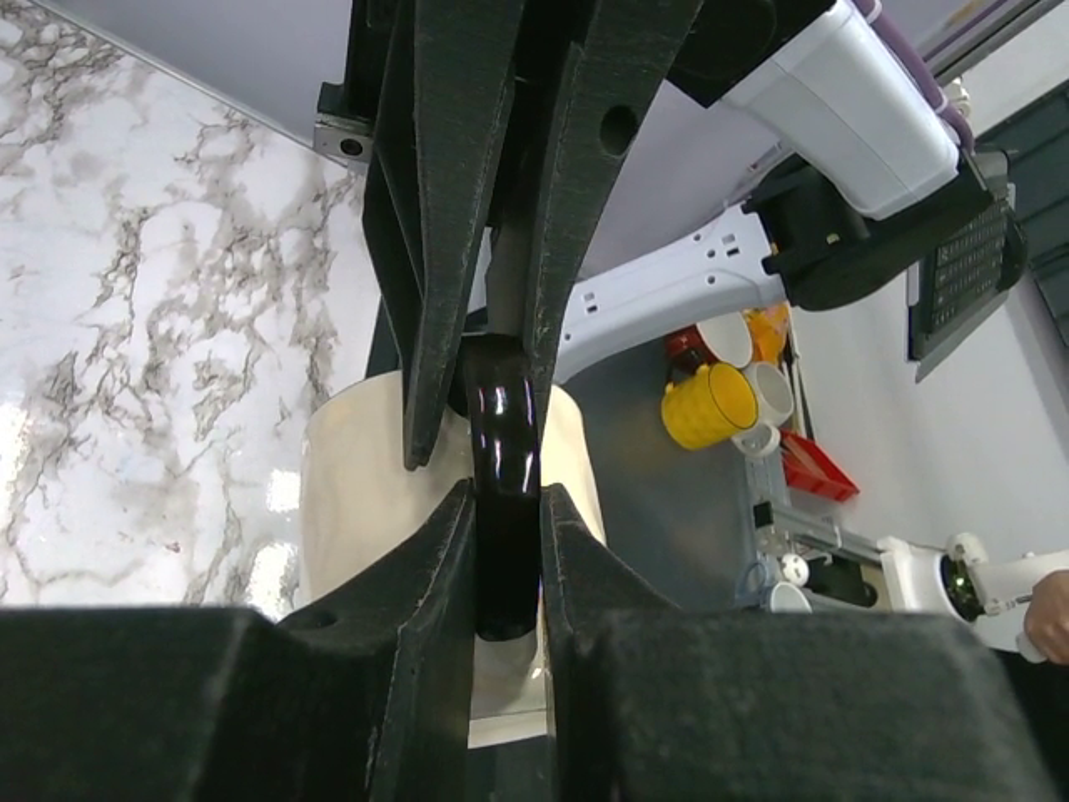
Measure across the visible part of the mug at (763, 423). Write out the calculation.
Physical span ≈ 12.5 cm
Edge pixels: (757, 459), (773, 367)
Span in pixels = √((773 - 757)² + (459 - 367)²) = 93 px
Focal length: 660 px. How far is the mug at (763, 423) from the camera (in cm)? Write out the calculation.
Depth = focal length × physical span / span in pixels = 660 × 12.5 / 93 = 88.7 cm
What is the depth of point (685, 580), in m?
0.74
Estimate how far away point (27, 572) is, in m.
0.39
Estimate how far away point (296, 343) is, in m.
0.56
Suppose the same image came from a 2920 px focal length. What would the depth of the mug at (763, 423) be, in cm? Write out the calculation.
Depth = focal length × physical span / span in pixels = 2920 × 12.5 / 93 = 392.5 cm
